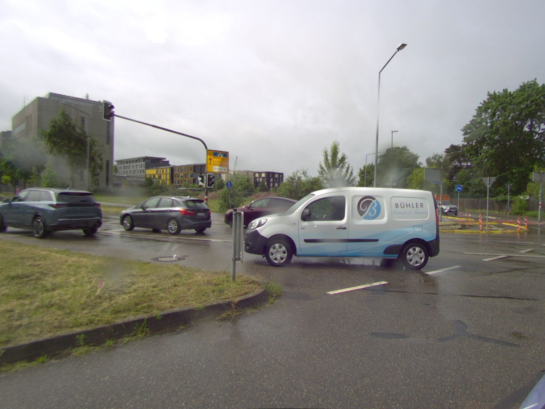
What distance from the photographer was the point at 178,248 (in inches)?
397

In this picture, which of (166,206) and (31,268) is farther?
(166,206)

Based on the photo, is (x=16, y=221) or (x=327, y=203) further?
(x=16, y=221)

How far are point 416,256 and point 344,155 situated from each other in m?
22.5

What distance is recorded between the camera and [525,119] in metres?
51.5

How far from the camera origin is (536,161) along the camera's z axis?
5098 cm

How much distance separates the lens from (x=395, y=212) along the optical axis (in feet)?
24.7

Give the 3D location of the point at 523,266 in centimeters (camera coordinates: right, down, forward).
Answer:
(586, 140, 761)

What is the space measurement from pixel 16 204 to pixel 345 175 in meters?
22.7

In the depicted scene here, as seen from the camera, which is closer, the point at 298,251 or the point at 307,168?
the point at 298,251

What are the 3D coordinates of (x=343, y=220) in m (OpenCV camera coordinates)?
(1.59, 0.35, 7.49)

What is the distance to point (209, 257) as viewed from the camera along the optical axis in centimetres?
846

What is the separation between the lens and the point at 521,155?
2311 inches

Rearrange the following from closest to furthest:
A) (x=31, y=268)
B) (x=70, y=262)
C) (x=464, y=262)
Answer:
(x=31, y=268), (x=70, y=262), (x=464, y=262)

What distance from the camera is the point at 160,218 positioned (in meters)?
14.3

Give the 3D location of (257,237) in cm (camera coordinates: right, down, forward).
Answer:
(-32, 72, 761)

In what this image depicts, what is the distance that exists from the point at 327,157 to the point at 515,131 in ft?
121

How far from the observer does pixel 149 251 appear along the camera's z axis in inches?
370

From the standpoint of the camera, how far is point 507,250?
10422mm

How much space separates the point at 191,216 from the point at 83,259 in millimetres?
6929

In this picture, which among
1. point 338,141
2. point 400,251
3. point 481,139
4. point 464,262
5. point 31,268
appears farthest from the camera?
point 481,139

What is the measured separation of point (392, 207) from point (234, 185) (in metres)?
23.8

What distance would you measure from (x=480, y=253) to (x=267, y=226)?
261 inches
